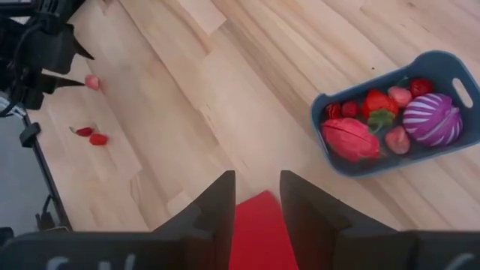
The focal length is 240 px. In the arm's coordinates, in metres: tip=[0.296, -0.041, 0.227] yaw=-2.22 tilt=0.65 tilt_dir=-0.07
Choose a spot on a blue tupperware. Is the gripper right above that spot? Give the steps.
Blue tupperware: pixel (437, 66)
Spot straight below the gripper: (313, 179)
Offset right in the picture ~ 0.139 m
Offset up in the picture ~ 0.122 m
Picture right, in the arm's axes = (cos(yaw), sin(yaw)) = (cos(-2.22), sin(-2.22)) = (-0.605, -0.797)
Picture up, in the arm's axes = (-sin(yaw), cos(yaw)) = (0.797, -0.605)
Move = offset right * picture right + offset up * picture up = 0.139 * (-0.605, -0.797) + 0.122 * (0.797, -0.605) = (0.013, -0.185) m
Target = tip + move = (0.296, -0.041) + (0.013, -0.185) = (0.309, -0.226) m
Length of the move = sqrt(0.013**2 + (-0.185)**2) = 0.185 m
Lined up (within 0.02 m)? 0.185 >= 0.02, so no
